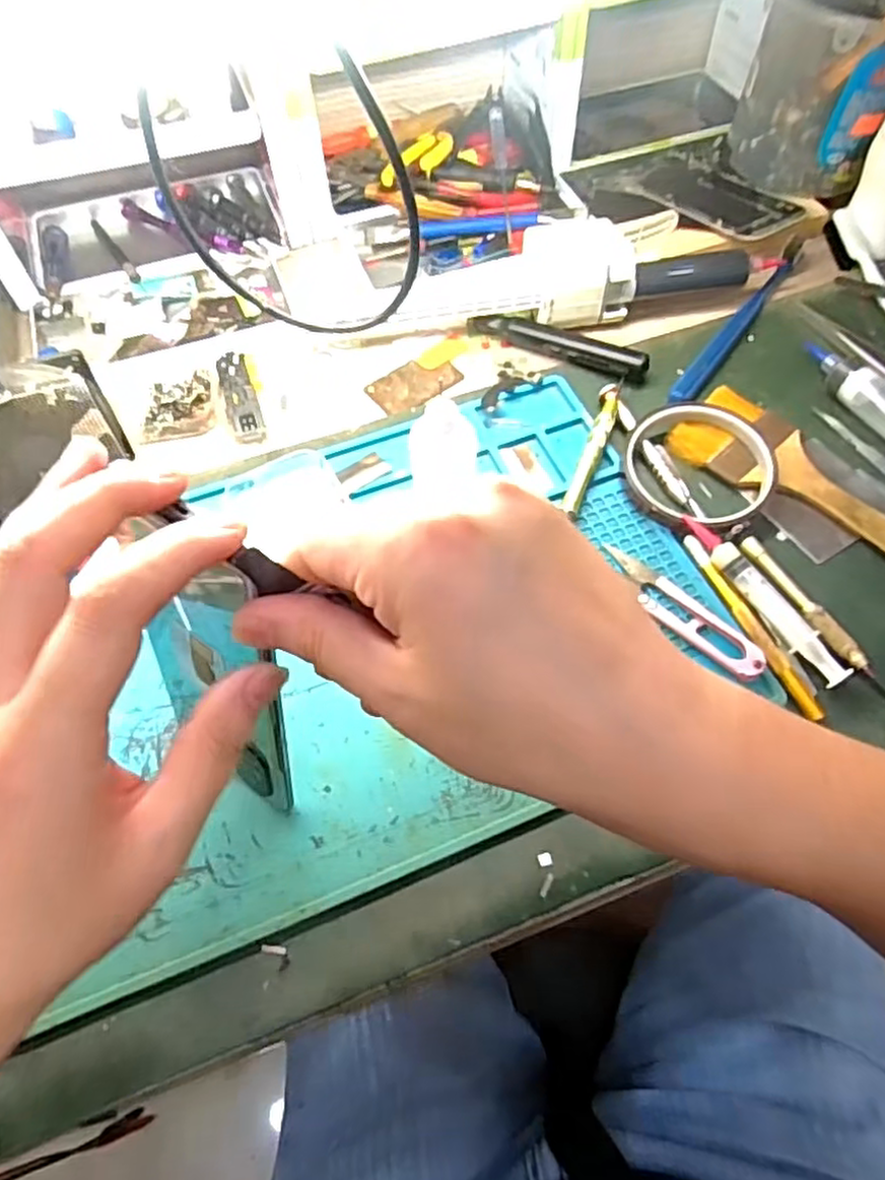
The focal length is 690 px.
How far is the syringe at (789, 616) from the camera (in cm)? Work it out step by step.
Edge pixels: (716, 547), (841, 683)
True span parallel to the image plane ≈ 9.6 cm
Span in pixels = √((841 - 716)² + (683 - 547)²) = 185 px
Distance from the camera = focal length · true span / span in pixels = 690 · 9.6 / 185 = 35.8 cm
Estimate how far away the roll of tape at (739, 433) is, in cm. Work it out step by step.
Edge pixels: (622, 467), (777, 467)
True span parallel to the image plane ≈ 9.2 cm
Span in pixels = 777 - 622 = 155 px
Distance from the camera = focal length · true span / span in pixels = 690 · 9.2 / 155 = 41.0 cm
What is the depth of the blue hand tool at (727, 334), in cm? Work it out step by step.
Edge pixels: (792, 258), (675, 403)
True span parallel to the image plane ≈ 12.9 cm
Span in pixels = √((792 - 675)² + (403 - 258)²) = 186 px
Distance from the camera = focal length · true span / span in pixels = 690 · 12.9 / 186 = 47.9 cm
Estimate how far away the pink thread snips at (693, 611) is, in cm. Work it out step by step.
Edge pixels: (603, 546), (766, 666)
True span parallel to the image plane ≈ 10.6 cm
Span in pixels = √((766 - 603)² + (666 - 546)²) = 202 px
Distance from the camera = focal length · true span / span in pixels = 690 · 10.6 / 202 = 36.2 cm
